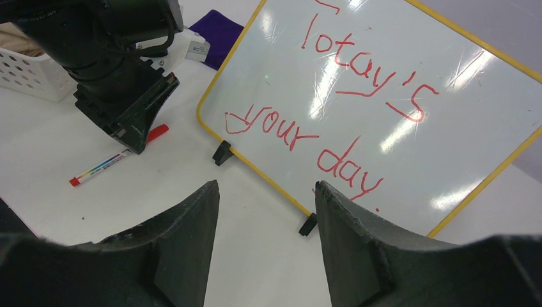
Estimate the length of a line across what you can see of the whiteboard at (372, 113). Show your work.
Physical size ≈ 34.6 cm
Opposite edges: (242, 35), (488, 183)
Apparent size = √((488 − 242)² + (183 − 35)²) = 287 px
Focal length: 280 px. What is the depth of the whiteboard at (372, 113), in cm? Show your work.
Depth = focal length × physical size / apparent size = 280 × 34.6 / 287 = 33.8 cm
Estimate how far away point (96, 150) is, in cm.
36.8
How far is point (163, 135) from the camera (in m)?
0.410
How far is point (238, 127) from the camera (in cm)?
38.7
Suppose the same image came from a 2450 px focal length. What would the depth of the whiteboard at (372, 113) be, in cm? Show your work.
Depth = focal length × physical size / apparent size = 2450 × 34.6 / 287 = 295.4 cm
